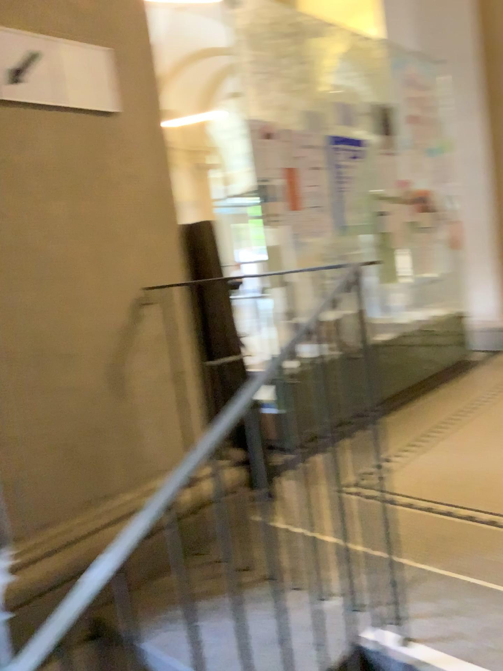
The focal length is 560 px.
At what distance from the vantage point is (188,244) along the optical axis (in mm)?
2428

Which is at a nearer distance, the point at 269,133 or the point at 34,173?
the point at 34,173

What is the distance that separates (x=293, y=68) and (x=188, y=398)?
203 centimetres

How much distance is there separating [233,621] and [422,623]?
20.4 inches

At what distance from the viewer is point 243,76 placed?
287cm

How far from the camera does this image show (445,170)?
441 centimetres

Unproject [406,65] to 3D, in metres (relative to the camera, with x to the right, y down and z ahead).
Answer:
(1.12, -1.96, 4.09)

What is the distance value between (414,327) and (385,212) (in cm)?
86

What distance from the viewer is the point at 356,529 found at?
6.60 ft

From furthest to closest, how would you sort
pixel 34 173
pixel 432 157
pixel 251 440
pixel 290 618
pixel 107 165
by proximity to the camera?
1. pixel 432 157
2. pixel 107 165
3. pixel 34 173
4. pixel 290 618
5. pixel 251 440

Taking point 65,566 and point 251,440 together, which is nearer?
point 251,440

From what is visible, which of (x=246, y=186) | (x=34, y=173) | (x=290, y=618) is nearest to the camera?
(x=290, y=618)

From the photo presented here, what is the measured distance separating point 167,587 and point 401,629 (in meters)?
0.76

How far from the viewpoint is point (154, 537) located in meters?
2.01

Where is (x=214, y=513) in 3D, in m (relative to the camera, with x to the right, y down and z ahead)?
(-0.14, 0.69, 2.15)

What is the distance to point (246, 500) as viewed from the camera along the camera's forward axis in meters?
2.29

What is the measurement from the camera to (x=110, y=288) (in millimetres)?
1956

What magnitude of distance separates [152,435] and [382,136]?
9.14ft

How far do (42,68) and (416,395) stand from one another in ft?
9.41

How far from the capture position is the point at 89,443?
1.89 metres

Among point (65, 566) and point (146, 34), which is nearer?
point (65, 566)

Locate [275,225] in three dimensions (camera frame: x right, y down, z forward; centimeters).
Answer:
(12, -57, 297)

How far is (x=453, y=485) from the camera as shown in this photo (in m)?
2.33
